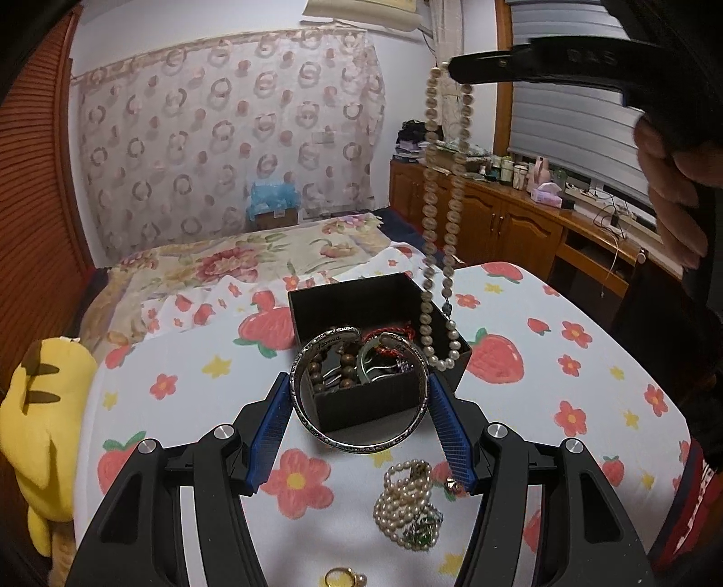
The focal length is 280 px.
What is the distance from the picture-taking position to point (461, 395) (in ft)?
0.79

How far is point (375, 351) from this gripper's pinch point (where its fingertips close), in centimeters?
13.2

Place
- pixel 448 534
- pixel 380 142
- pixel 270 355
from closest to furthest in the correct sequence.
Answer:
pixel 448 534 < pixel 270 355 < pixel 380 142

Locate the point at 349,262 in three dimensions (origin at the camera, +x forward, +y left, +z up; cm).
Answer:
(105.5, 4.6, 17.1)

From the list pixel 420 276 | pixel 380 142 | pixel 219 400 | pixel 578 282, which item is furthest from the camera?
pixel 380 142

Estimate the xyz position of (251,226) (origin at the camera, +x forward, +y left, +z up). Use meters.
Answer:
(1.843, 0.792, 0.581)

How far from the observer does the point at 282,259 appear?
3.528ft

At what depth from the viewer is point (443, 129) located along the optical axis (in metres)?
1.78

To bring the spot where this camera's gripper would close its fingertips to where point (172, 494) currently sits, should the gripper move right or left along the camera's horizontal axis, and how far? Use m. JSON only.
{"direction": "left", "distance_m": 0.056}

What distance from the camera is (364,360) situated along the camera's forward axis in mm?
255

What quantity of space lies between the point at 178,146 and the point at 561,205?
238.3 cm

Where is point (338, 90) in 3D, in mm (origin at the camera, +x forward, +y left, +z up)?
(1578, 164, 1585)

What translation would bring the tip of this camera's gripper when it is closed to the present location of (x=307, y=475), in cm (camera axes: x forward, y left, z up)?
(4.8, 4.0, -9.1)

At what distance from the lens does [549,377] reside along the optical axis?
250 millimetres

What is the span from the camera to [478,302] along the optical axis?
361 mm

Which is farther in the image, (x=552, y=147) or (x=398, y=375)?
(x=552, y=147)

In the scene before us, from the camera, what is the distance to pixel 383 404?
206 millimetres

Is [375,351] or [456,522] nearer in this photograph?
[456,522]

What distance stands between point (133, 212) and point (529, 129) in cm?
280.2

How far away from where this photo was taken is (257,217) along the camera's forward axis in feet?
5.63

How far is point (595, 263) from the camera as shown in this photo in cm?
88.3

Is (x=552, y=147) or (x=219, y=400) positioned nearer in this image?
(x=219, y=400)

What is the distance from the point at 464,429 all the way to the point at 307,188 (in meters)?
2.14

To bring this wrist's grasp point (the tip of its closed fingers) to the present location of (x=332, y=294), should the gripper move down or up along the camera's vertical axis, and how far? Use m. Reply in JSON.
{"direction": "up", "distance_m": 0.048}

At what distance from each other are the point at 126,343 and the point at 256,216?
4.410 feet

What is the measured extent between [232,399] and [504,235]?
59.39 inches

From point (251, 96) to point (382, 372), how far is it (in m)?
2.03
